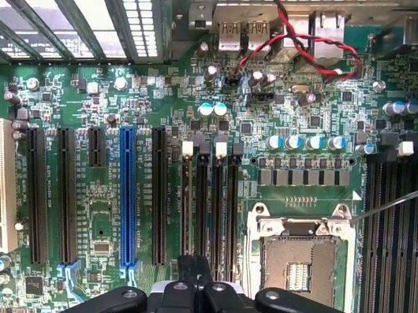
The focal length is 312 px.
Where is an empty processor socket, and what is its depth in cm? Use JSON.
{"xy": [299, 268], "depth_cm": 21.1}
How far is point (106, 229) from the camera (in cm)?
21.2
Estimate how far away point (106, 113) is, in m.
0.207
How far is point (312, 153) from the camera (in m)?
0.207
